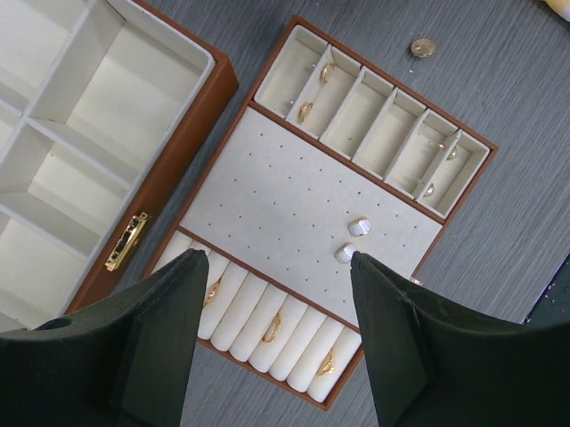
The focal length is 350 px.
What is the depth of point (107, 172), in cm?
20.3
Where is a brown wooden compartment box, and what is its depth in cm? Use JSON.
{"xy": [331, 146], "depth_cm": 22.2}
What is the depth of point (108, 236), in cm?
18.6
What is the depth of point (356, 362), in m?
0.238
